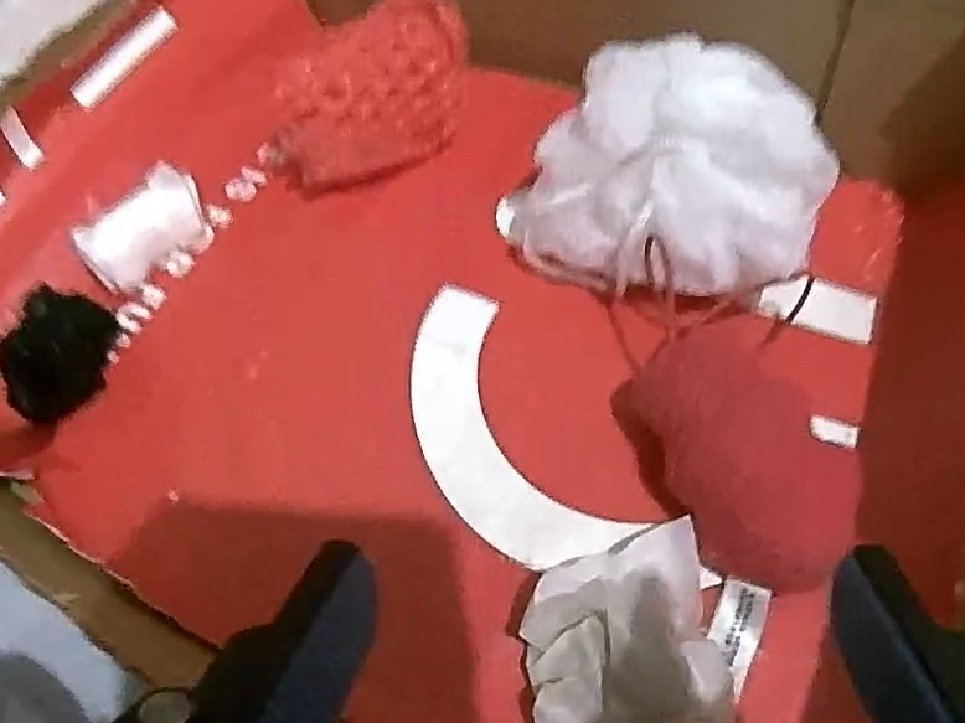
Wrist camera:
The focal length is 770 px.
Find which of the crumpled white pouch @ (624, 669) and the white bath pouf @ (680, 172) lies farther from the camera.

white bath pouf

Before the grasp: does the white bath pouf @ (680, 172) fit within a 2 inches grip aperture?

nope

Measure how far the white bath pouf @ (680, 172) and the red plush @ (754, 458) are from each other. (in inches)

3.3

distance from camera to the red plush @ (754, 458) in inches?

7.2

